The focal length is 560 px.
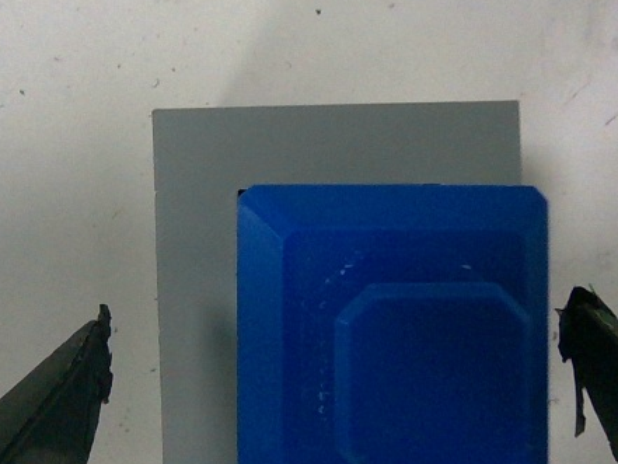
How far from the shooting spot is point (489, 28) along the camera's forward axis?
216 mm

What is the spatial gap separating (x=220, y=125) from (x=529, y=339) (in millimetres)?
87

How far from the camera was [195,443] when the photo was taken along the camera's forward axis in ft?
0.45

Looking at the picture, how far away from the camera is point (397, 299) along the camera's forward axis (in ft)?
0.24

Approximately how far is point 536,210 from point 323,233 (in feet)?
0.10

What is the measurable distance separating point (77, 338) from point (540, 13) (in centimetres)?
20.8

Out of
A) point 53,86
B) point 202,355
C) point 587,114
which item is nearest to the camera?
point 202,355

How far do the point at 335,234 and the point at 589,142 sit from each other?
186mm

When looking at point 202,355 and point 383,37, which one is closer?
point 202,355

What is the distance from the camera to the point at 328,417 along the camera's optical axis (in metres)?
0.07

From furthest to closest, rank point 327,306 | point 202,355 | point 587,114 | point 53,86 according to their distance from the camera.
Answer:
point 587,114 → point 53,86 → point 202,355 → point 327,306

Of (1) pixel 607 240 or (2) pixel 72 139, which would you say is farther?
(1) pixel 607 240

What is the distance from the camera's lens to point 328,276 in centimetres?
7.3

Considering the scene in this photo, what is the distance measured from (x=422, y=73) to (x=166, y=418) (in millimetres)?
154

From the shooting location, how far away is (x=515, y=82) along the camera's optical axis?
0.22 meters

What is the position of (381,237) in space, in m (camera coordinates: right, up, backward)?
(0.009, -0.001, -0.074)

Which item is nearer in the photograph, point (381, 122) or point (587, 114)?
point (381, 122)

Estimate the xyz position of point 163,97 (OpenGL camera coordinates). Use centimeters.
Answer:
(-5.5, 5.1, -20.5)

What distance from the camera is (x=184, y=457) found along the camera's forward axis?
13.6 cm

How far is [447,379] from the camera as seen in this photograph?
0.07 metres

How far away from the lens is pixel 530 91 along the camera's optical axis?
219 mm

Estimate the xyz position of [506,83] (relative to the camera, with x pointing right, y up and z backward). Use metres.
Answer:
(0.076, 0.058, -0.218)
